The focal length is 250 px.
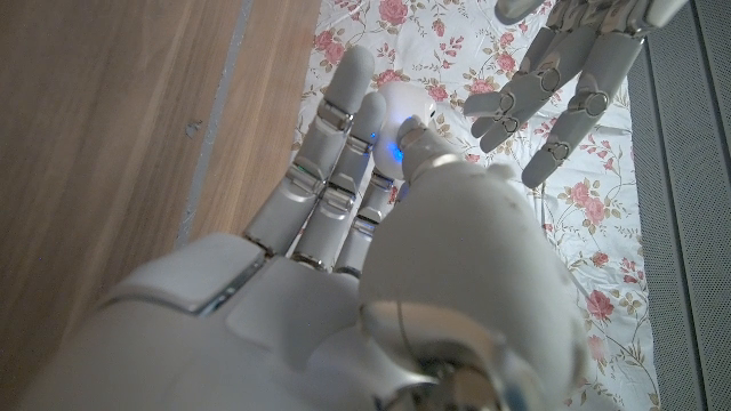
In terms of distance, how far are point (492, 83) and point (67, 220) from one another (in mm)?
778

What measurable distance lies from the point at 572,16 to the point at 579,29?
0.080 feet

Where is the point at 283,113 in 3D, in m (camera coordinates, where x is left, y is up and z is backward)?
(0.179, 0.190, -0.521)

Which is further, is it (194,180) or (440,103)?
(440,103)

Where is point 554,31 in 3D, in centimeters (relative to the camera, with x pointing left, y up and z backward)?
(-14.5, 13.3, -20.1)

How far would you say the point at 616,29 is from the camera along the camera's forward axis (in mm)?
151

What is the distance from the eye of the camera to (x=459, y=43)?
674 millimetres

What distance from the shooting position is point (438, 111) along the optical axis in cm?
63.8

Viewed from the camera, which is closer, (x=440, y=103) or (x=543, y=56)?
(x=543, y=56)

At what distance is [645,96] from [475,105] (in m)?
1.71

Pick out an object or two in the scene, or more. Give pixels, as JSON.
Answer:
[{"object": "case", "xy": [402, 114]}]

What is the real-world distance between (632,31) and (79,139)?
354mm

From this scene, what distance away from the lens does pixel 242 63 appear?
0.35 m

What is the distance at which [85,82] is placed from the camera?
172 millimetres

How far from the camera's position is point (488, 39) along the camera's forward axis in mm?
679

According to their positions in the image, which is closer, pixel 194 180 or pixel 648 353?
pixel 194 180

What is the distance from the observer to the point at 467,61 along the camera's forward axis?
2.185 feet

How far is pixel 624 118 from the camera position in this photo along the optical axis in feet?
2.14
